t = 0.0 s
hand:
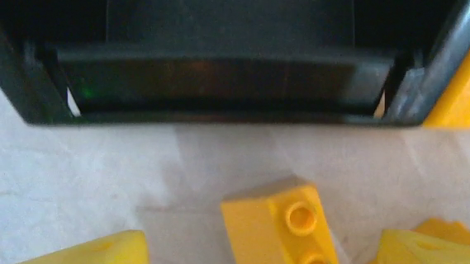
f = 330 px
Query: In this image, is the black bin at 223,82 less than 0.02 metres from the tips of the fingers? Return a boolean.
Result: false
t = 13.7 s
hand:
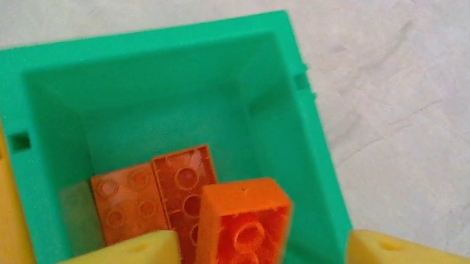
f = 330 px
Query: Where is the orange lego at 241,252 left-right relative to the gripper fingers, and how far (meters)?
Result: left: 0.007 metres
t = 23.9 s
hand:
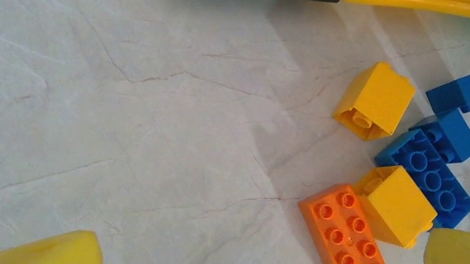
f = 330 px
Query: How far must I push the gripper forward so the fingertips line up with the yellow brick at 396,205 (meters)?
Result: approximately 0.085 metres
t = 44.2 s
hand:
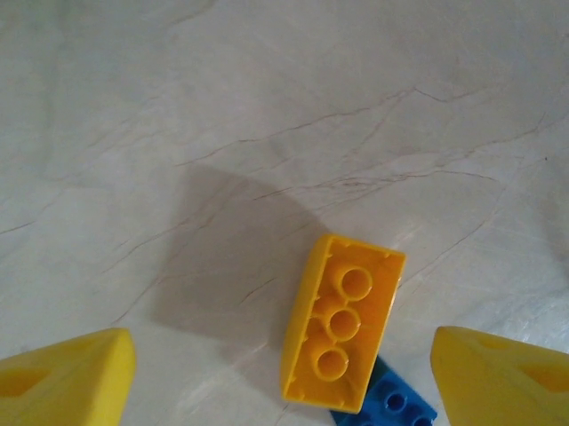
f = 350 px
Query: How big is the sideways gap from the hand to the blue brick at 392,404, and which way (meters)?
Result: right: 0.044 metres
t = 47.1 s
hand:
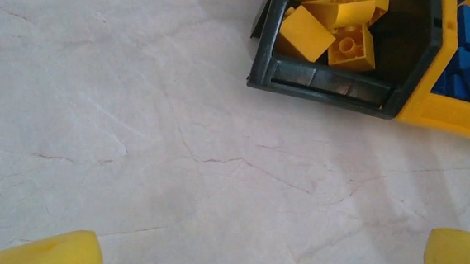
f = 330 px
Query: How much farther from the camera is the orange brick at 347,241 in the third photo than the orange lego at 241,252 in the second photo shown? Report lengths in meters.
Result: 0.091 metres
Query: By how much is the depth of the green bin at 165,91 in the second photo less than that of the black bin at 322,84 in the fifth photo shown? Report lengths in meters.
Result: 0.039 metres
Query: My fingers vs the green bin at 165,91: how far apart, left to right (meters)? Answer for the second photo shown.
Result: left: 0.056 metres
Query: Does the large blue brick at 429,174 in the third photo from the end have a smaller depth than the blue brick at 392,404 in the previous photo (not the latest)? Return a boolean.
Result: false
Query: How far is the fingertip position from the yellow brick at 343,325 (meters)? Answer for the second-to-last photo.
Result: approximately 0.047 metres
